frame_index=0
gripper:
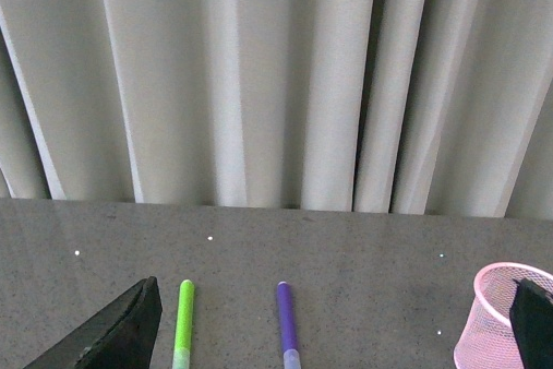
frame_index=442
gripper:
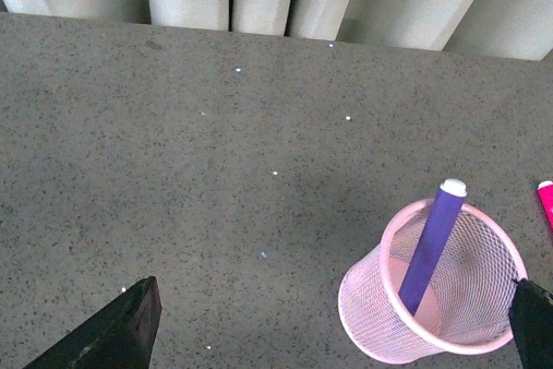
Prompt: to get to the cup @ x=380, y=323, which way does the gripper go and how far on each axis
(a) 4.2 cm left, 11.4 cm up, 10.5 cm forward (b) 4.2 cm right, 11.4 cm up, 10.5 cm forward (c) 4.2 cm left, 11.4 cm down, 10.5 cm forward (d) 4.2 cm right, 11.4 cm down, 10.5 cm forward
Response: (d)

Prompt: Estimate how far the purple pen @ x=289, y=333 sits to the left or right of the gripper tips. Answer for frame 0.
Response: 1.1 cm left

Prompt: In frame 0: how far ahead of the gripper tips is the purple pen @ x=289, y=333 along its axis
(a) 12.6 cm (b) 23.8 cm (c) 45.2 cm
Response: (b)

